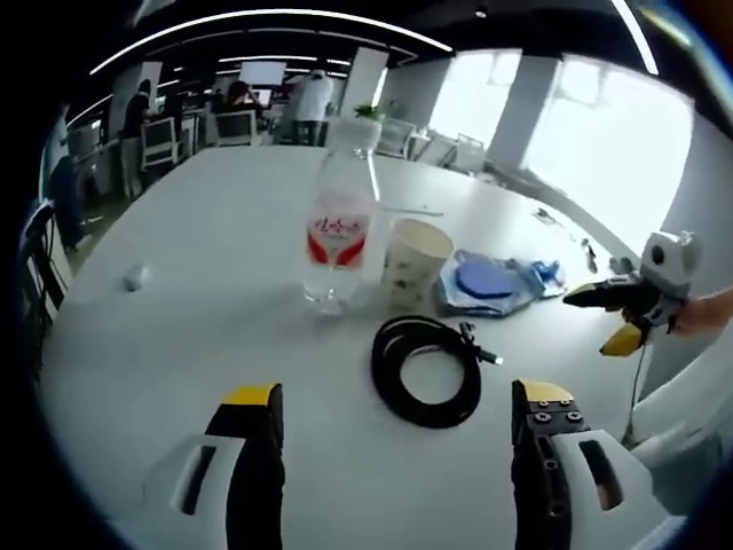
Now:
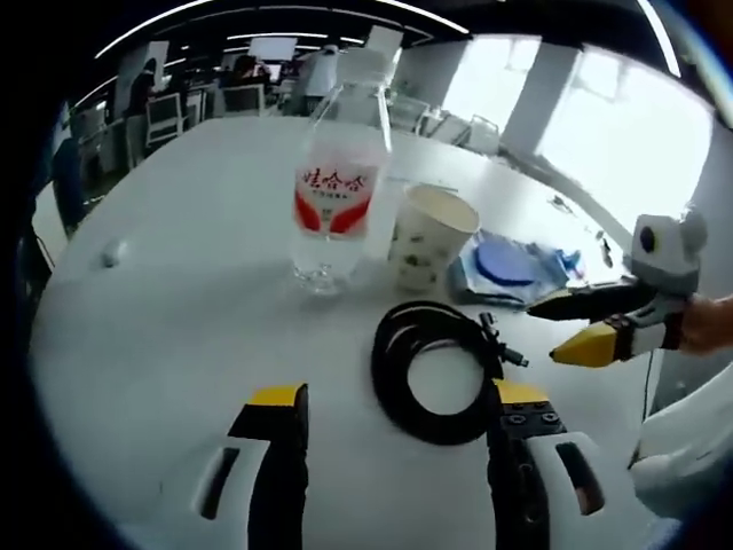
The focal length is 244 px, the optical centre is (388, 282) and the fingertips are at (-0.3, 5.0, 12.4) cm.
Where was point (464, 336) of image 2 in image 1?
[446, 342]
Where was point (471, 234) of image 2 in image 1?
[447, 258]
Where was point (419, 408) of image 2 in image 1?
[412, 399]
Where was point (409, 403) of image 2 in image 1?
[404, 396]
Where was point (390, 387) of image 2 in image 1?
[387, 384]
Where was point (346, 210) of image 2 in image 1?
[347, 247]
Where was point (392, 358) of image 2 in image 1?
[387, 362]
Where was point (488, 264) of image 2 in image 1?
[467, 281]
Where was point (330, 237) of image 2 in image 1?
[334, 268]
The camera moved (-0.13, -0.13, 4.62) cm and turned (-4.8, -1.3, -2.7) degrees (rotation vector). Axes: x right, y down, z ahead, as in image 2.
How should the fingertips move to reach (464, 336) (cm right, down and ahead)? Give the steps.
In image 1: (446, 342)
Lens distortion: small
Without the rotation = (446, 342) rotated by (4.8, 1.3, 2.7) degrees = (448, 324)
Disparity in x = 448 − 464 = -16 px
Pixels from centre = 448 − 388 = 60 px
Depth = (focal length × move right − pixels from centre × move ahead) ÷ disparity = (244 × (-0.13) − 60 × 4.62) ÷ (-16) = (-31.72 − 277.2) ÷ (-16) = -308.92 ÷ (-16) = 19.3 cm
Right of the camera ≈ 6.3 cm
Down from the camera ≈ 4.5 cm
From the fingertips = (right, down, depth) − fingertips = (6.3, 4.5, 19.3) − (-0.3, 5.0, 12.4) = (6.6, -0.5, 6.9) cm
Between the fingers? no
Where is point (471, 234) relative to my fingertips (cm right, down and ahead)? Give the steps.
In image 1: (447, 258)
Lens distortion: too large to triangulate
Depth by eye ≈ 17.1 cm
Right of the camera ≈ 6.1 cm
Down from the camera ≈ -3.5 cm
From the fingertips = (right, down, depth) − fingertips = (6.1, -3.5, 17.1) − (-0.3, 5.0, 12.4) = (6.4, -8.5, 4.7) cm
Between the fingers? no
